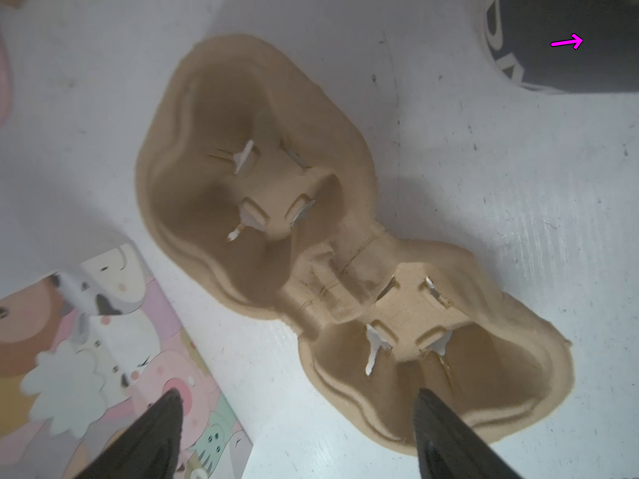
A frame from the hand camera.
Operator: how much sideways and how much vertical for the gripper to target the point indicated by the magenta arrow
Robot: I'd say 7.2 cm to the right and 10.1 cm up.
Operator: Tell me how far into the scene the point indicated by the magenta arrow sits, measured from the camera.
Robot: About 6.5 cm.
